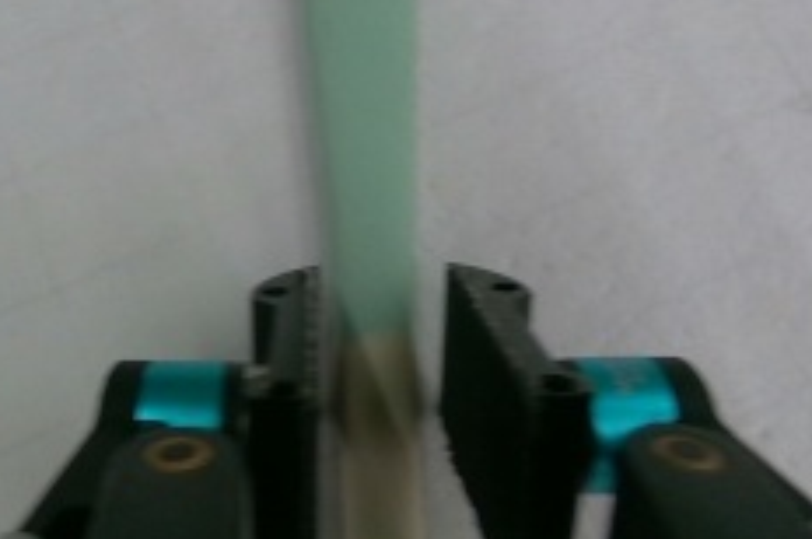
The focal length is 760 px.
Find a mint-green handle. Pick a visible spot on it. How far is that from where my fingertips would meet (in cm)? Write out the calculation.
Where the fingertips would meet: pixel (364, 347), depth ~ 11.2 cm
Mint-green handle: pixel (362, 99), depth ~ 12.0 cm
Forward = object depth - fingertip depth = 12.0 - 11.2 = 0.8 cm
Right of the fingertips ~ 0.0 cm
Down from the fingertips ~ -3.9 cm
Straight-line distance = sqrt(forward**2 + right**2 + down**2) = sqrt(0.8**2 + 0.0**2 + (-3.9)**2) = 4.0 cm
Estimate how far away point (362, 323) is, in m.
0.099
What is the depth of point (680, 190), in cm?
11.7
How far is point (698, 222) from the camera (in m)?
0.116
